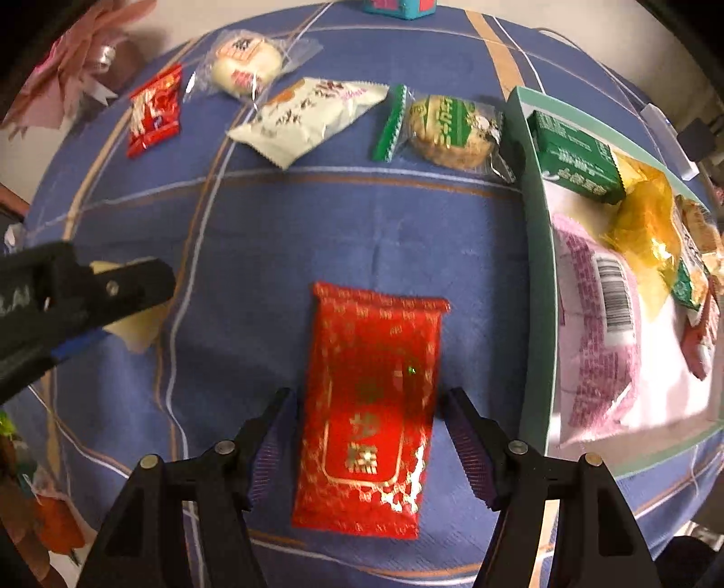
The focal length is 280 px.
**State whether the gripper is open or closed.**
Partly open.

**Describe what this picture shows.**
A gripper's black fingers are positioned around a shiny red and gold packet on a blue striped cloth, with several small wrapped items behind it and a box of more packets on the right.

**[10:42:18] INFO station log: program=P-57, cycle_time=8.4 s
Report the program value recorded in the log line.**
The program value is P-57.

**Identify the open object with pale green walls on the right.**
It is an open box holding several packets.

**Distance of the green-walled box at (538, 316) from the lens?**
around 109 mm

